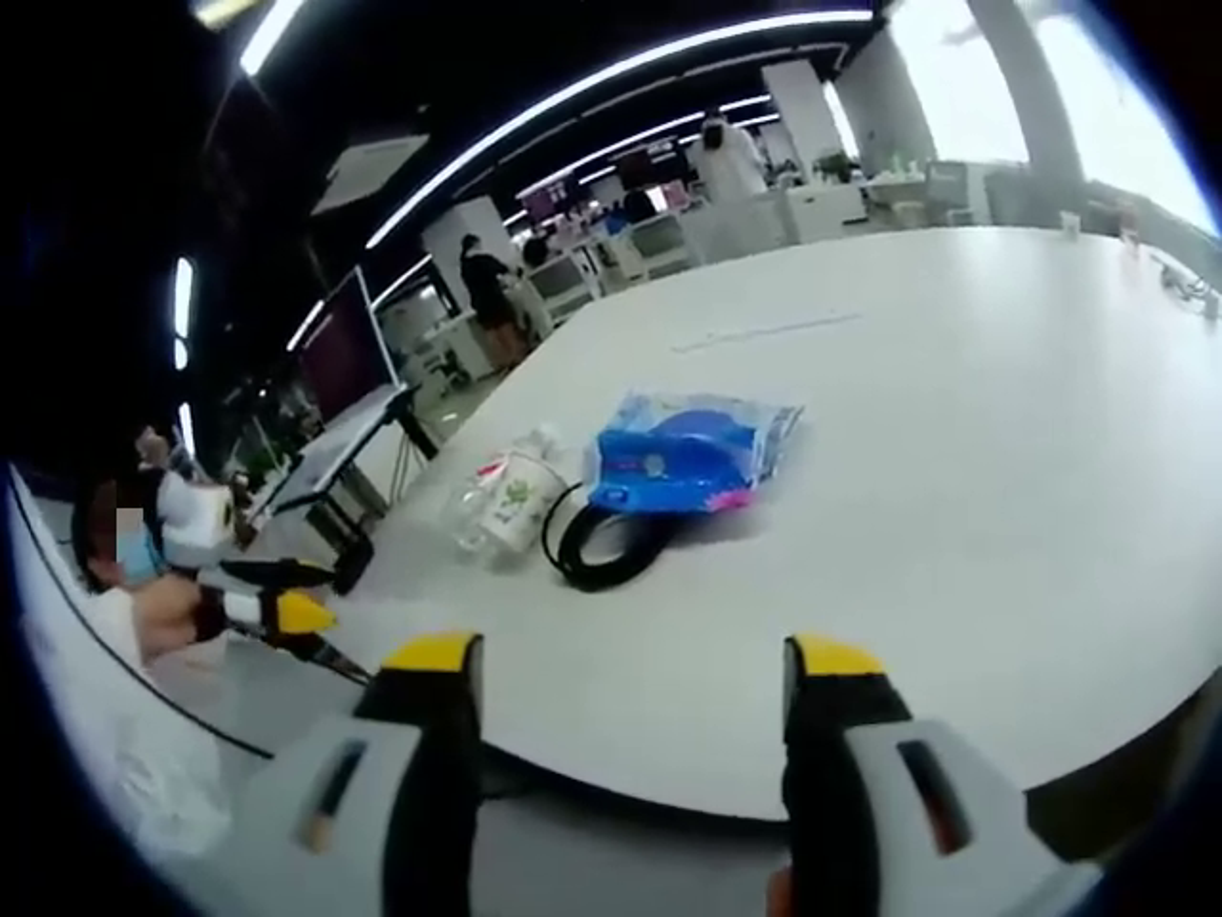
To pick up the cup near (531, 486), how wide is it across?
Approximately 5.0 centimetres.
How long would the cup near (531, 486) be if I held it up to a ruler?
Probably 8.5 centimetres.
Tell me the distance from the camera to the cup near (531, 486).
Estimated at 35.4 centimetres.
Along the viewing direction, how far away is the blue packet?
It's 33.0 centimetres away.
